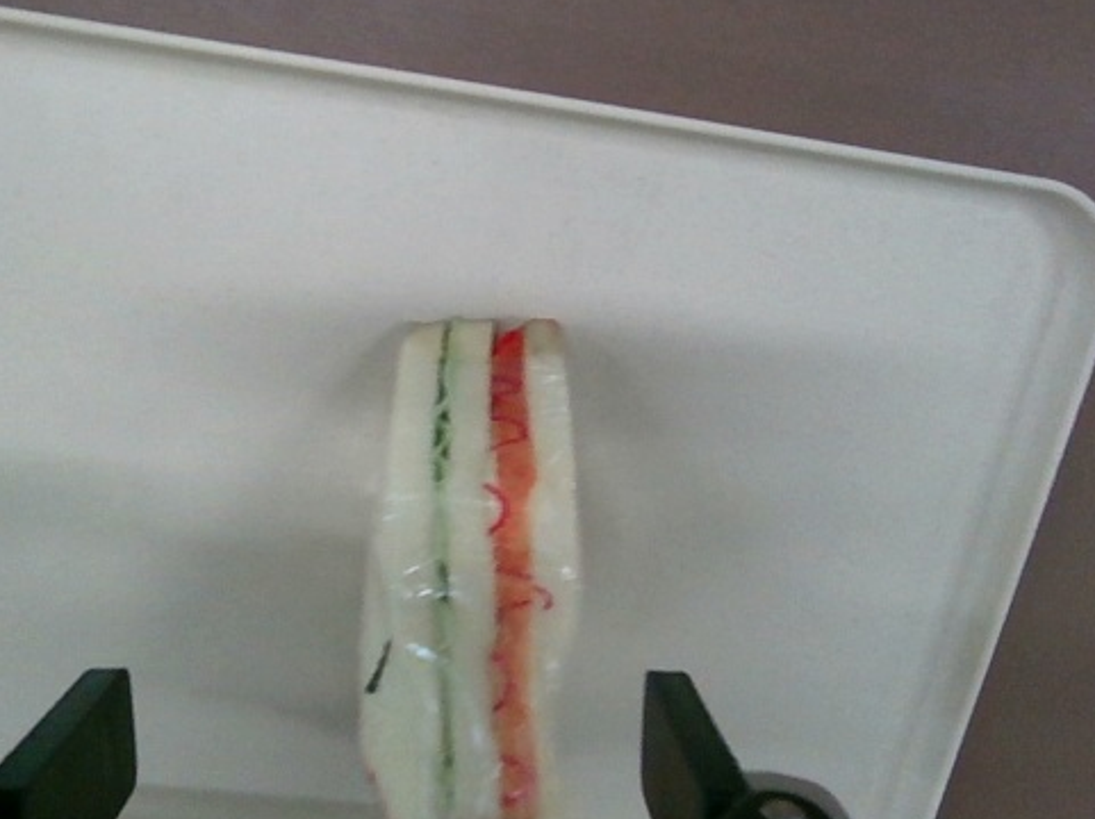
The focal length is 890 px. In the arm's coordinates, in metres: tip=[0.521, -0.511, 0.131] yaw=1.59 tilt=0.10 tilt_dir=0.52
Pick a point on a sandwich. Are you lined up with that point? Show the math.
Sandwich: at (474, 619)
Spot straight below the gripper: (399, 570)
Gap right in the picture ≈ 0.017 m
Gap up in the picture ≈ -0.009 m
Picture right, in the arm's axes = (cos(yaw), sin(yaw)) = (cos(1.59), sin(1.59)) = (-0.019, 1.000)
Picture up, in the arm's axes = (-sin(yaw), cos(yaw)) = (-1.000, -0.019)
Move = gap right * picture right + gap up * picture up = 0.017 * (-0.019, 1.000) + (-0.009) * (-1.000, -0.019) = (0.009, 0.017) m
Goal = tip + move = (0.521, -0.511) + (0.009, 0.017) = (0.530, -0.494) m
Length of the move = sqrt(0.009^2 + 0.017^2) = 0.019 m
Lined up (within 0.02 m)? 0.019 < 0.02, so yes
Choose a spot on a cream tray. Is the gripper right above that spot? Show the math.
Cream tray: at (67, 301)
Spot straight below the gripper: (399, 570)
Gap right in the picture ≈ -0.099 m
Gap up in the picture ≈ 0.056 m
Picture right, in the arm's axes = (cos(yaw), sin(yaw)) = (cos(1.59), sin(1.59)) = (-0.019, 1.000)
Picture up, in the arm's axes = (-sin(yaw), cos(yaw)) = (-1.000, -0.019)
Move = gap right * picture right + gap up * picture up = -0.099 * (-0.019, 1.000) + 0.056 * (-1.000, -0.019) = (-0.054, -0.100) m
Goal = tip + move = (0.521, -0.511) + (-0.054, -0.100) = (0.467, -0.611) m
Length of the move = sqrt((-0.054)^2 + (-0.100)^2) = 0.114 m
Lined up (within 0.02 m)? 0.114 >= 0.02, so no
